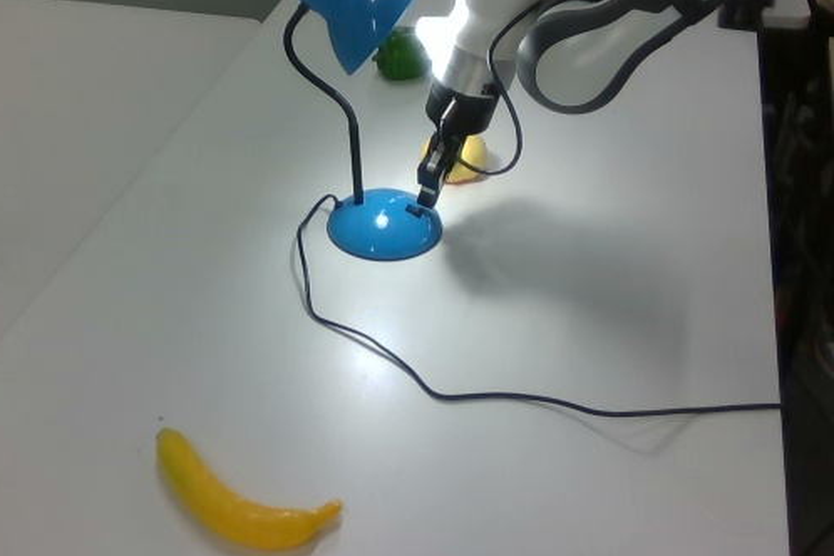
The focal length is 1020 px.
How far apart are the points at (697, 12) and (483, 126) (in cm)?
27.8
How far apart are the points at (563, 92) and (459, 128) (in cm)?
17.9
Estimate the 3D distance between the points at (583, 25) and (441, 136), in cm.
23.9
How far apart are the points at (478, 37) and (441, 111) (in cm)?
10.1
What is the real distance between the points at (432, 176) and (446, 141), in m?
0.041
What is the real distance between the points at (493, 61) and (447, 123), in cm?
9.2
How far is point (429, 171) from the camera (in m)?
1.120
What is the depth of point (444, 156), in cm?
112.7
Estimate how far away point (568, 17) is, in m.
0.923
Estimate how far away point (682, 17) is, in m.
0.888
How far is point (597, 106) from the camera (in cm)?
95.6
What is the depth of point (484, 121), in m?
1.106
